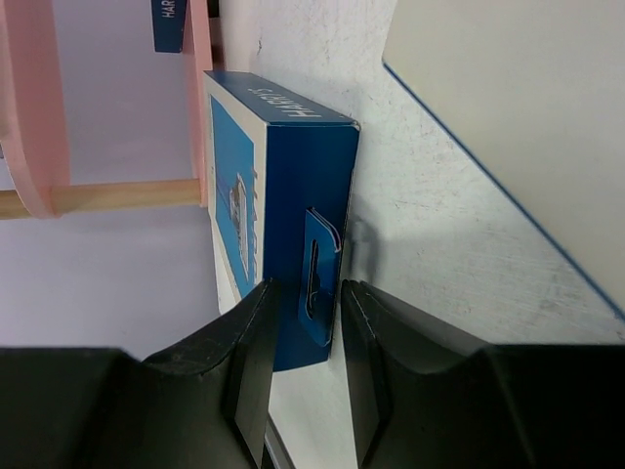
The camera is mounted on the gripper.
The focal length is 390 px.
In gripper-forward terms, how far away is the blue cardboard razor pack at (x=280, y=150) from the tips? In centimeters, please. Approximately 2.1cm
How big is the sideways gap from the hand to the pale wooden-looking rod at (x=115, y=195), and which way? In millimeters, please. Left 208mm
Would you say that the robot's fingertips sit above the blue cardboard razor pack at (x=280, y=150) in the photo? No
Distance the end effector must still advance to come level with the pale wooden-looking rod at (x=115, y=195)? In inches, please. Approximately 8.5in
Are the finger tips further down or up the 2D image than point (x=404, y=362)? Up
